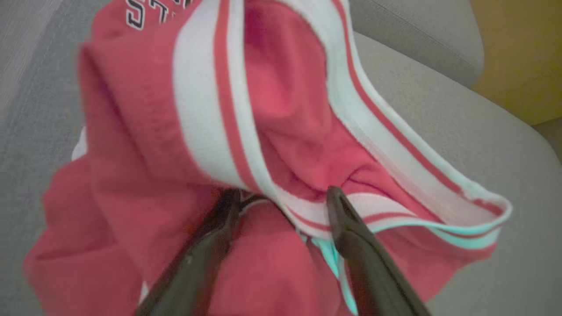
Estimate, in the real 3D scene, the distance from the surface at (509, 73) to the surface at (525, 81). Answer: 1.6 inches
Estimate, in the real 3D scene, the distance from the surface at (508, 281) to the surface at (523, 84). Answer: 18.8 inches
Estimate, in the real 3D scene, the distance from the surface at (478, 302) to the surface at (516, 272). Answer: 5.4 inches
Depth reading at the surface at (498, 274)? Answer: 12.1 inches
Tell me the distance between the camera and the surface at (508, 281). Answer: 12.4 inches
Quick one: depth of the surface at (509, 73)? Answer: 20.4 inches
